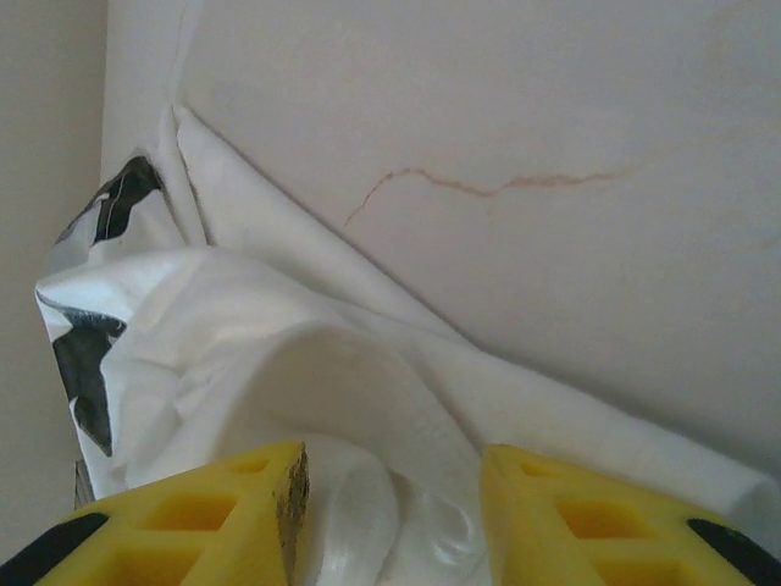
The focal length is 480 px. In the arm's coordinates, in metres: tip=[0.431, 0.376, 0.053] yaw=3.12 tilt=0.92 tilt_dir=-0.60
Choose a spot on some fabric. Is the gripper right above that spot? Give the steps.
Fabric: at (217, 326)
Going straight down, the gripper lands at: (460, 442)
Error right in the image ≈ -0.090 m
Error up in the image ≈ 0.021 m
Image right, in the arm's axes = (cos(yaw), sin(yaw)) = (cos(3.12), sin(3.12)) = (-1.000, 0.022)
Image up, in the arm's axes = (-sin(yaw), cos(yaw)) = (-0.022, -1.000)
Move = error right × image right + error up × image up = -0.090 × (-1.000, 0.022) + 0.021 × (-0.022, -1.000) = (0.090, -0.023) m
New position = tip + move = (0.431, 0.376) + (0.090, -0.023) = (0.521, 0.353) m
Length of the move = √(0.090² + (-0.023)²) = 0.093 m
Lined up (within 0.02 m)? 0.093 ≥ 0.02, so no
